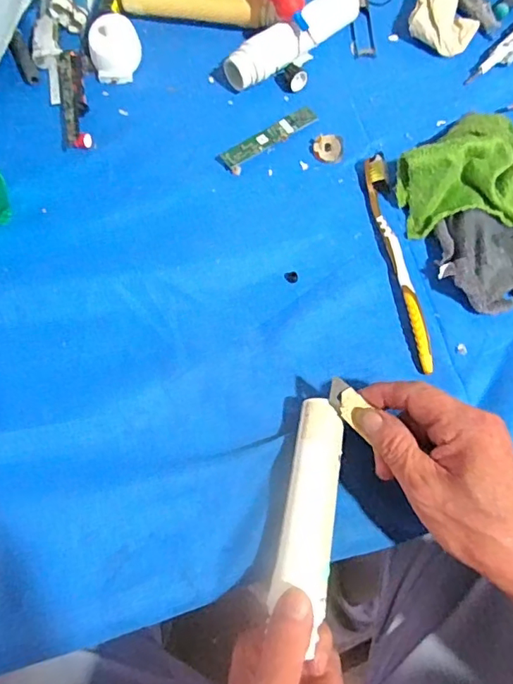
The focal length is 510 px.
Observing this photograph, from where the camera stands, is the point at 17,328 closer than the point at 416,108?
Yes

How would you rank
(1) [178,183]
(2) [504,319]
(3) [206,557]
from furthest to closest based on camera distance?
(1) [178,183], (2) [504,319], (3) [206,557]

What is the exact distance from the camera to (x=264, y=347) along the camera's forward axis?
376 millimetres

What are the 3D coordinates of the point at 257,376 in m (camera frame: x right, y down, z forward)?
(0.001, 0.025, 0.367)

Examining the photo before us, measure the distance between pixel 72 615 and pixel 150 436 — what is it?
0.118 meters

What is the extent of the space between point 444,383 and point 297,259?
0.478 feet

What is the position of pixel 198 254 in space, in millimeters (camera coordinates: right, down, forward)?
(-46, -69, 400)

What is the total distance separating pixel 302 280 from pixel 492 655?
0.322 meters

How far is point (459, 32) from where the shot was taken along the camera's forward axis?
473 millimetres

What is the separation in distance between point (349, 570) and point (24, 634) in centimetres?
47.6

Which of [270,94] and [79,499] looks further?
[270,94]

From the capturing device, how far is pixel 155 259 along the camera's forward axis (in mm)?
398

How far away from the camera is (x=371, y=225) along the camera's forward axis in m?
0.412

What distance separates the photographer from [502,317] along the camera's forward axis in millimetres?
379

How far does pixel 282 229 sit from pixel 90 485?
241mm

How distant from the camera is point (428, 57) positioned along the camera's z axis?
0.473 meters

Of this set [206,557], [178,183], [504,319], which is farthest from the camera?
[178,183]

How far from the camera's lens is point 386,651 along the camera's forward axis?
0.429 metres

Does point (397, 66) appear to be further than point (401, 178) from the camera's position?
Yes

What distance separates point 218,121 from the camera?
0.453 metres

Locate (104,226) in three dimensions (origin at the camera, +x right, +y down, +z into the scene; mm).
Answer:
(-124, -95, 413)

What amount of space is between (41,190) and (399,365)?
325 millimetres

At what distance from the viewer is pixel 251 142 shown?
0.433 m
